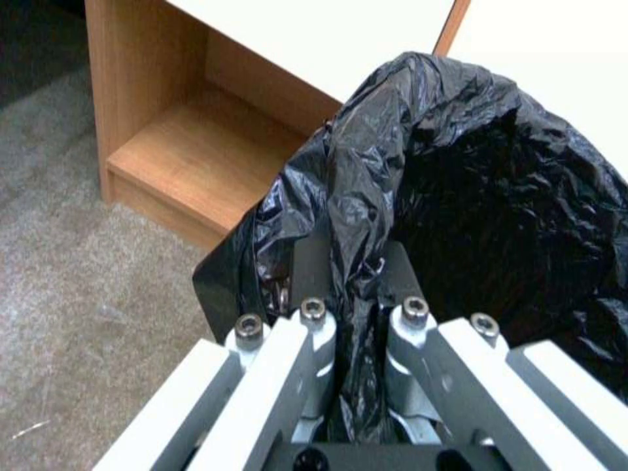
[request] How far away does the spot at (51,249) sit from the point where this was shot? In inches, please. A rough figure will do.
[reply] ~17 inches
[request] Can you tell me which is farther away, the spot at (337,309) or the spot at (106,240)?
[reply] the spot at (106,240)
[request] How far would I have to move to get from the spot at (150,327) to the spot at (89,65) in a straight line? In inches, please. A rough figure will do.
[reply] ~20 inches
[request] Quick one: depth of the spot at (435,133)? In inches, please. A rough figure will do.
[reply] ~6 inches
